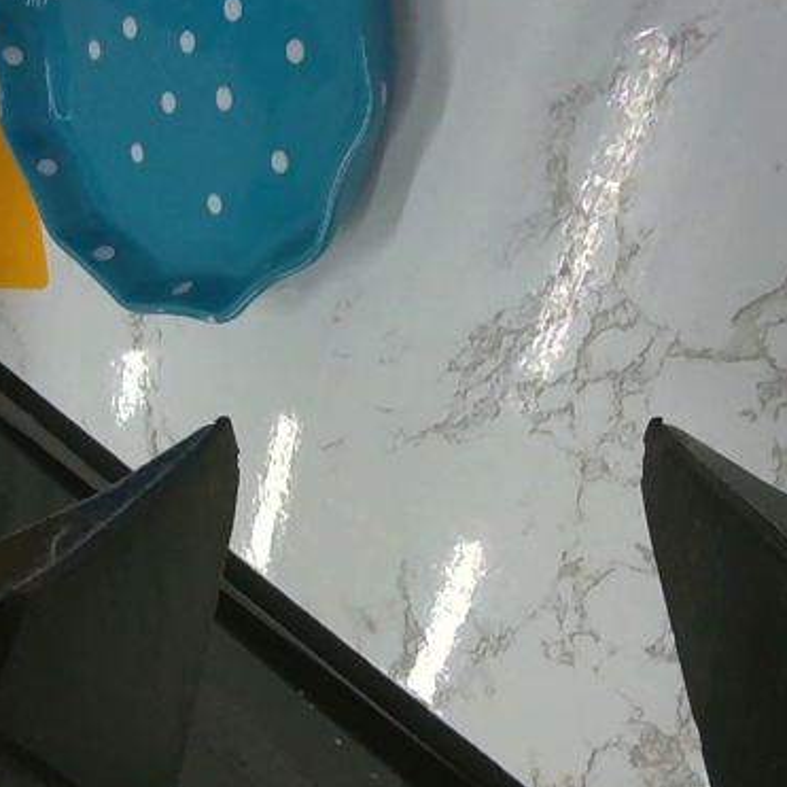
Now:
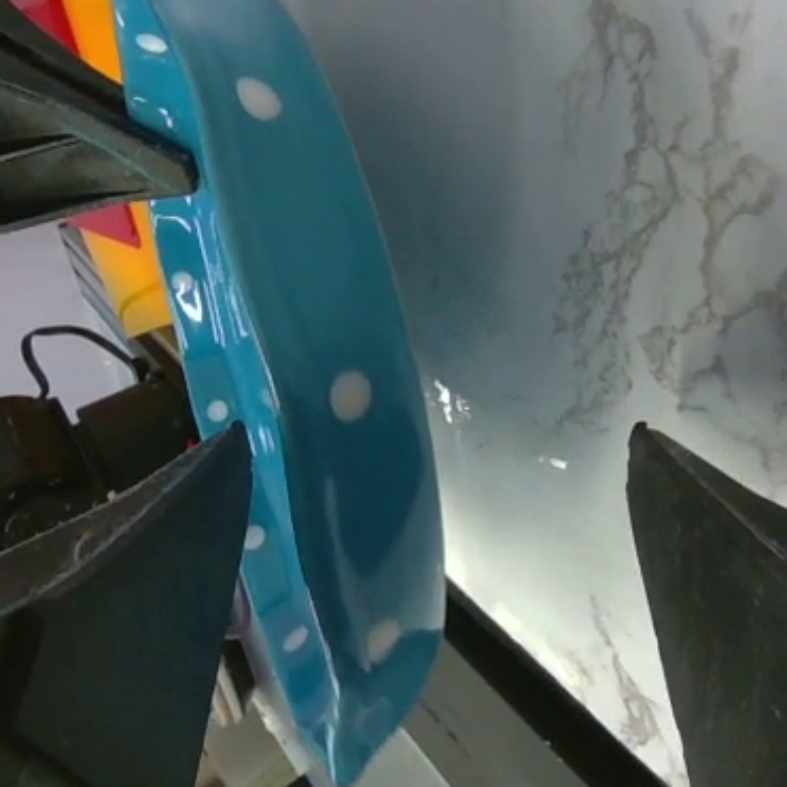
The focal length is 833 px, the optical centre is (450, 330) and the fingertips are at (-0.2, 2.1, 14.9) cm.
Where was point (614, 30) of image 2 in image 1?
[565, 209]
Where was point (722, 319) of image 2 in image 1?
[581, 381]
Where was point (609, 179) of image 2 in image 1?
[532, 286]
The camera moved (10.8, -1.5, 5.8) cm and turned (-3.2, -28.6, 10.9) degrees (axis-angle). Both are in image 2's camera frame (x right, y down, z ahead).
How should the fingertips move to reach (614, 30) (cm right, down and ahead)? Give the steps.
Match in image 1: (565, 209)
Lens distortion: small
Corrected for the turn = (565, 209) rotated by (3.2, 28.6, -10.9) degrees = (1027, 57)
Disparity in x = 1027 - 614 = 413 px
Pixels from centre = 1027 - 450 = 577 px
Depth = (focal length · move right - pixels from centre · move ahead) / disparity = (833 · 10.8 - 577 · 5.8) / 413 = (8996.4 - 3346.6) / 413 = 5649.8 / 413 = 13.7 cm
Right of the camera = (x - centre x) · depth / focal length = (614 - 450) · 13.7 / 833 = 2.7 cm
Down from the camera = (y - centre y) · depth / focal length = (30 - 330) · 13.7 / 833 = -4.9 cm
Offset = (right, down, depth) - fingertips = (2.7, -4.9, 13.7) - (-0.2, 2.1, 14.9) = (2.9, -7.0, -1.2) cm
Between the fingers? no
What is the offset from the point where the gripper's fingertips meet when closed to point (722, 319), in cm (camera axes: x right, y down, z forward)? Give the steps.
Match in image 1: (581, 381)
Lens distortion: small
Corrected for the turn = (581, 381) rotated by (3.2, 28.6, -10.9) degrees = (1092, 262)
Disparity in x = 1092 - 722 = 370 px
Pixels from centre = 1092 - 450 = 642 px
Depth = (focal length · move right - pixels from centre · move ahead) / disparity = (833 · 10.8 - 642 · 5.8) / 370 = (8996.4 - 3723.6) / 370 = 5272.8 / 370 = 14.3 cm
Right of the camera = (x - centre x) · depth / focal length = (722 - 450) · 14.3 / 833 = 4.7 cm
Down from the camera = (y - centre y) · depth / focal length = (319 - 330) · 14.3 / 833 = -0.2 cm
Offset = (right, down, depth) - fingertips = (4.7, -0.2, 14.3) - (-0.2, 2.1, 14.9) = (4.9, -2.3, -0.6) cm
Between the fingers? no
